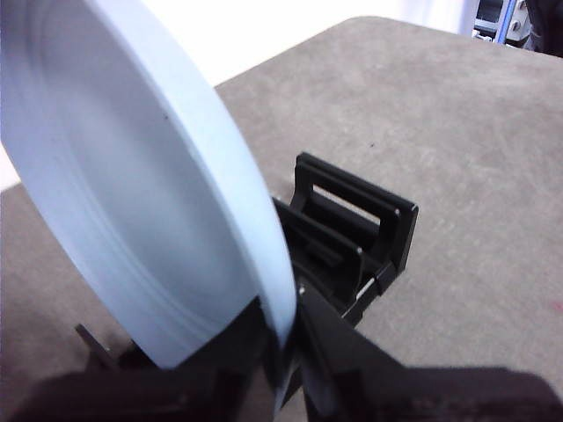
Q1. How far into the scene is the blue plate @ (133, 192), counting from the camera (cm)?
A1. Approximately 16.8 centimeters.

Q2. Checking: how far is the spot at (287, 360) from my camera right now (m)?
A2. Looks like 0.108 meters.

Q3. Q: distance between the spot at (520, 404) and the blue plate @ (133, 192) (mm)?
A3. I get 154 millimeters.

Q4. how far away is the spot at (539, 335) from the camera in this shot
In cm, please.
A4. That's 30.6 centimeters.

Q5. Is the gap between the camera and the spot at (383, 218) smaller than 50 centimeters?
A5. yep

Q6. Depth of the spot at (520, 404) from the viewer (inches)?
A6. The depth is 2.0 inches.

